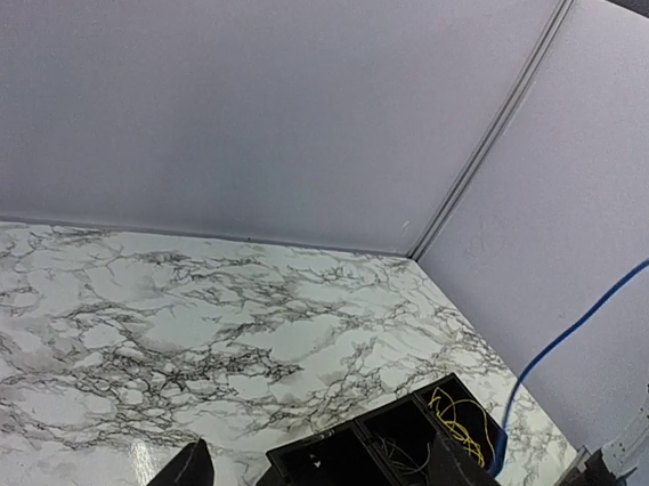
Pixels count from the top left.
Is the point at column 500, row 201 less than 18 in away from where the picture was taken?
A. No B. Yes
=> A
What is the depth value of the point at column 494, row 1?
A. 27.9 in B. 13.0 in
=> A
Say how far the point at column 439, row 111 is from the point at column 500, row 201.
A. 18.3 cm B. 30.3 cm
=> B
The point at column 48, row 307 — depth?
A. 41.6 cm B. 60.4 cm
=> A
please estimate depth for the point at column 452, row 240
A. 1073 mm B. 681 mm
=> A
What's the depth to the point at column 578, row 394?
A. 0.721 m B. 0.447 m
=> A
